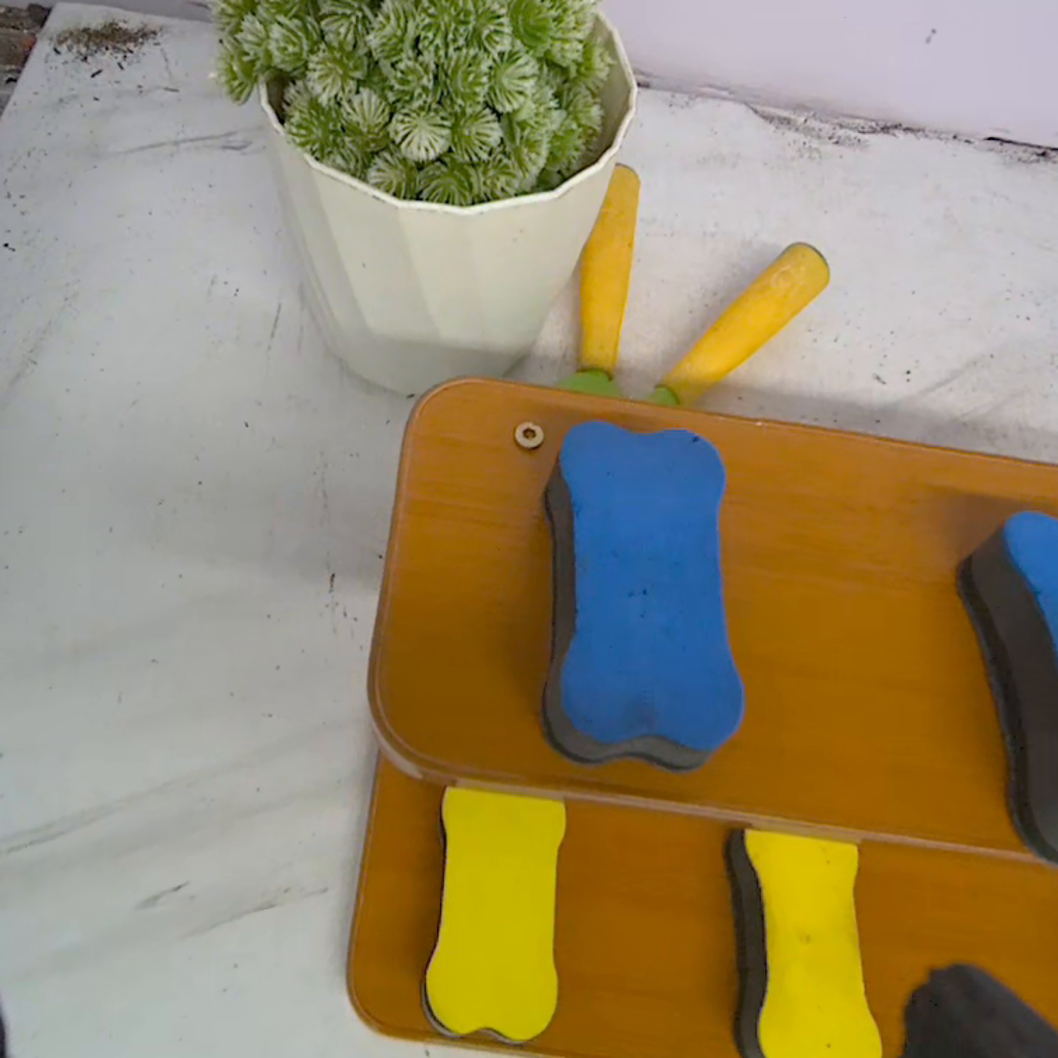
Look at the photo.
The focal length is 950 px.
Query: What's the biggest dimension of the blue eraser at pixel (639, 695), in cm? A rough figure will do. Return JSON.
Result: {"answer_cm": 7}
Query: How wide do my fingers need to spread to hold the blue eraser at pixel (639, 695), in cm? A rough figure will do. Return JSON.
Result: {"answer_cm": 3}
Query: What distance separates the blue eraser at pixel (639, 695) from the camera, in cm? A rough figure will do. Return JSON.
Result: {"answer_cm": 19}
